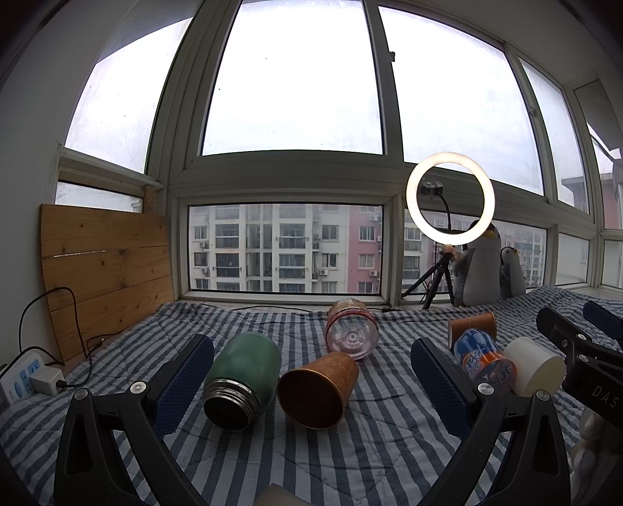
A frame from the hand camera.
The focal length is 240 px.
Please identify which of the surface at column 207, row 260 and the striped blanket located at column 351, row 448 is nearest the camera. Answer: striped blanket located at column 351, row 448
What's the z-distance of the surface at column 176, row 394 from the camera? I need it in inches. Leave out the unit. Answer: 2.7
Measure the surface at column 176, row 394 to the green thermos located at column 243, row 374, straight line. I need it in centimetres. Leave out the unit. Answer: 15.1
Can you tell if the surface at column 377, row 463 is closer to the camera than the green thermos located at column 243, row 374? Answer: yes
